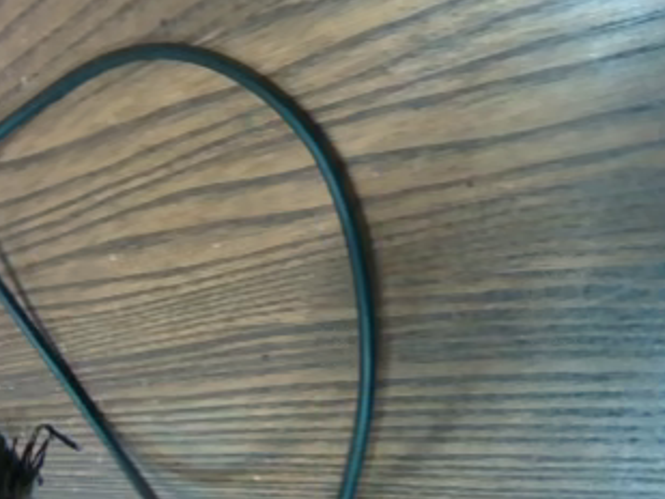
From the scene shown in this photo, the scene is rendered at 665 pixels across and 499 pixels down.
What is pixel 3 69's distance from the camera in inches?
8.06

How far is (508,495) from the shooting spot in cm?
16.4

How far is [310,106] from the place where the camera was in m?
0.155

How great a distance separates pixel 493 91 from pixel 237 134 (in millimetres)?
65

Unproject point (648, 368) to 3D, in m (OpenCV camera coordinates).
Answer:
(0.063, 0.024, 0.136)

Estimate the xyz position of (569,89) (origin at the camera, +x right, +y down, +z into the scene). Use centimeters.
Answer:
(4.4, -3.0, 12.5)

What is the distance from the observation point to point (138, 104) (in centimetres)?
18.2

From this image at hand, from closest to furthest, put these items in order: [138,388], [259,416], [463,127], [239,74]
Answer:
1. [463,127]
2. [239,74]
3. [259,416]
4. [138,388]

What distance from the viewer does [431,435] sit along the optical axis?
17.0 centimetres

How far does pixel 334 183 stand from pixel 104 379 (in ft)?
0.388

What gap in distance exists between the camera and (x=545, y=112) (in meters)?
0.129

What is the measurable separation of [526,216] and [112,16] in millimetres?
114

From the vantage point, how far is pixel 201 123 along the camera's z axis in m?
0.173

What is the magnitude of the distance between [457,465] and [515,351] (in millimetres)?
37

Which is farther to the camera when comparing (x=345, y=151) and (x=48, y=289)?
(x=48, y=289)

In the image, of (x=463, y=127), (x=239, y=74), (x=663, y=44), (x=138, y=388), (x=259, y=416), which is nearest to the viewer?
(x=663, y=44)

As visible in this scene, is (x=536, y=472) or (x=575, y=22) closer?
(x=575, y=22)

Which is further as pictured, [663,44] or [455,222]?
[455,222]

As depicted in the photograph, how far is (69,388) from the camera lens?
0.785ft

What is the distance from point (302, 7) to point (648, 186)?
0.261ft

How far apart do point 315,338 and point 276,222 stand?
1.23 inches

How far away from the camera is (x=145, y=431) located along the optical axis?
0.229 metres

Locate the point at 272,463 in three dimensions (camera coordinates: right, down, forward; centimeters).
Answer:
(-1.7, 6.1, 20.3)
